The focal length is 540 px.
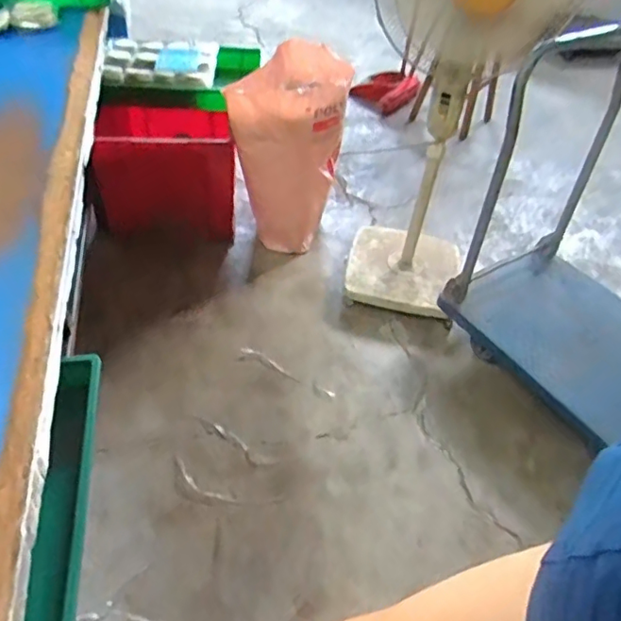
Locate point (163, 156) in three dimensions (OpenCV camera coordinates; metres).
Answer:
(-0.466, -0.490, 1.698)

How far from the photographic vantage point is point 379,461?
4.184 feet

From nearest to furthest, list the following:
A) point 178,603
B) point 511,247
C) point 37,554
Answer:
point 37,554, point 178,603, point 511,247

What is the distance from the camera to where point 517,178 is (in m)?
2.237

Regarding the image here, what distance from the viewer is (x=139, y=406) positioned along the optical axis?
1373 mm

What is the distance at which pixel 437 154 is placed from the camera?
1.451 m

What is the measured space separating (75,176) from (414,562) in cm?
98.9

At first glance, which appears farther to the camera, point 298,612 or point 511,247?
point 511,247

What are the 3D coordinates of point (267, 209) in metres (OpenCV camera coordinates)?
(-0.140, -0.331, 1.748)

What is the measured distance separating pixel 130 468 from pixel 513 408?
93.7 cm

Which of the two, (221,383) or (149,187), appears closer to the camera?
(221,383)

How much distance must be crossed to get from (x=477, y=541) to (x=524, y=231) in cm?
133.0

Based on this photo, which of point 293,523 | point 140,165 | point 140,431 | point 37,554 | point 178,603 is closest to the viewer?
point 37,554

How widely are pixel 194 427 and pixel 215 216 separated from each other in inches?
30.95

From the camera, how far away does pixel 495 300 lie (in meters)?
1.519

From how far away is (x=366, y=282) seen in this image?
1.668m

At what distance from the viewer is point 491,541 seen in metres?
1.160

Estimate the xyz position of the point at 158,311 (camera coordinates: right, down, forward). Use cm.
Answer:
(-46.9, 0.4, 164.5)

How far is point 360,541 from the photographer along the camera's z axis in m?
1.156

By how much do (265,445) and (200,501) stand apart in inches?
7.73

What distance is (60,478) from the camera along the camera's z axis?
32.90 inches

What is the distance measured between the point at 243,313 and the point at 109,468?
0.582 metres

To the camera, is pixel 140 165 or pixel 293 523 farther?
pixel 140 165
